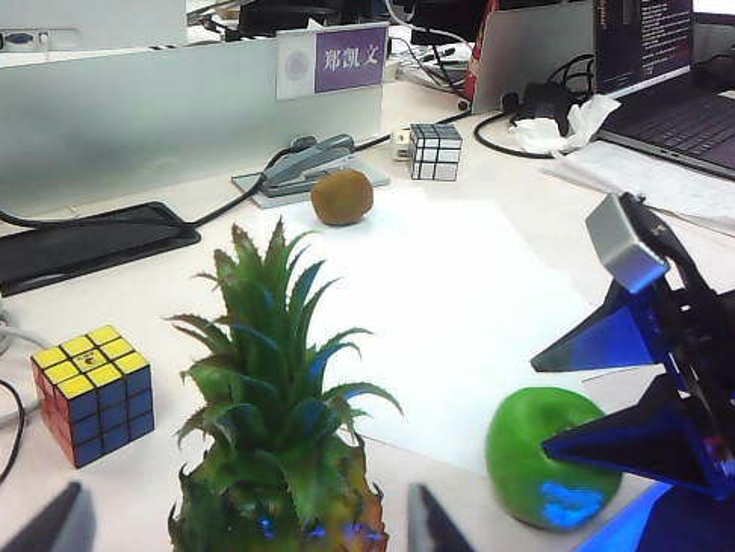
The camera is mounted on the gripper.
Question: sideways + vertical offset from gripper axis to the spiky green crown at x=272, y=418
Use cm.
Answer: To line the gripper up with the spiky green crown at x=272, y=418 in its own frame, it should move 0.9 cm to the left and 12.6 cm down.

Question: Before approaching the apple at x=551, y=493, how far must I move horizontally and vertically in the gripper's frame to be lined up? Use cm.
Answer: In the gripper's frame, pointing the fingers straight at the apple at x=551, y=493 calls for a shift of 14.3 cm to the right and 25.0 cm down.

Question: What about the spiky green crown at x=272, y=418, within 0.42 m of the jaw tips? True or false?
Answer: True

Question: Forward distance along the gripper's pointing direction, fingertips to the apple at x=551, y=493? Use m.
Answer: 0.207 m from the fingertips.

